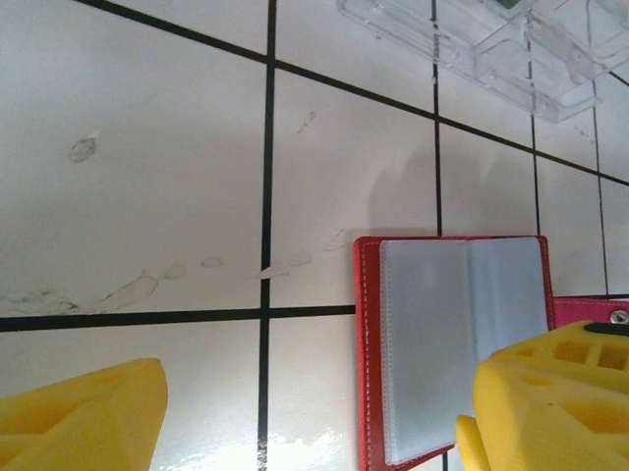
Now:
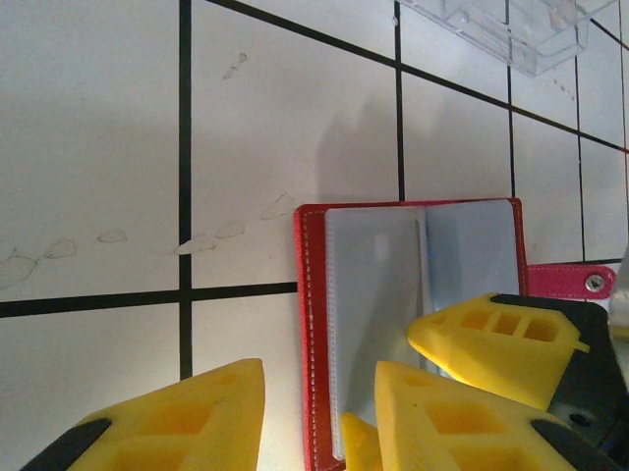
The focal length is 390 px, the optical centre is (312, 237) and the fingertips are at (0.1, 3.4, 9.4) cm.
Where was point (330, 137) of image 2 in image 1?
[381, 180]
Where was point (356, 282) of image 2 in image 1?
[405, 304]
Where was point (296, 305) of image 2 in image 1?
[353, 324]
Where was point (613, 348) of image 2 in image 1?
out of view
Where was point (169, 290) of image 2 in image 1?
[252, 309]
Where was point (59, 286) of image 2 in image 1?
[172, 301]
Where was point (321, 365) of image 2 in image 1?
[375, 376]
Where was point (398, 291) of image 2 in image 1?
[443, 314]
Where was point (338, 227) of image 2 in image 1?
[391, 256]
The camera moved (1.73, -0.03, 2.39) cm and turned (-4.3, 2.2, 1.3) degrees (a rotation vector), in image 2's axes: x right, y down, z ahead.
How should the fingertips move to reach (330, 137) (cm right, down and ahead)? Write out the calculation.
Match in image 1: (381, 180)
Lens distortion: small
Corrected for the turn = (381, 180) rotated by (4.3, -2.2, -1.3) degrees = (365, 149)
Disparity in x = 365 - 330 = 35 px
Pixels from centre = 365 - 312 = 53 px
Depth = (focal length * move right - pixels from centre * move ahead) / disparity = (390 * 1.73 - 53 * 2.39) / 35 = (674.7 - 126.67) / 35 = 548.03 / 35 = 15.7 cm
Right of the camera = (x - centre x) * depth / focal length = (330 - 312) * 15.7 / 390 = 0.7 cm
Down from the camera = (y - centre y) * depth / focal length = (137 - 237) * 15.7 / 390 = -4.0 cm
Offset = (right, down, depth) - fingertips = (0.7, -4.0, 15.7) - (0.1, 3.4, 9.4) = (0.6, -7.4, 6.3) cm
Would the fingertips close on that exact spot? no
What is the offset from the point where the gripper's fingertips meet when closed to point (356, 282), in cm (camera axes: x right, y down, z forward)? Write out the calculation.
Match in image 1: (405, 304)
Lens distortion: small
Corrected for the turn = (405, 304) rotated by (4.3, -2.2, -1.3) degrees = (390, 272)
Disparity in x = 390 - 356 = 34 px
Pixels from centre = 390 - 312 = 78 px
Depth = (focal length * move right - pixels from centre * move ahead) / disparity = (390 * 1.73 - 78 * 2.39) / 34 = (674.7 - 186.42) / 34 = 488.28 / 34 = 14.4 cm
Right of the camera = (x - centre x) * depth / focal length = (356 - 312) * 14.4 / 390 = 1.6 cm
Down from the camera = (y - centre y) * depth / focal length = (282 - 237) * 14.4 / 390 = 1.7 cm
Offset = (right, down, depth) - fingertips = (1.6, 1.7, 14.4) - (0.1, 3.4, 9.4) = (1.5, -1.7, 5.0) cm
Would the fingertips close on that exact spot? no
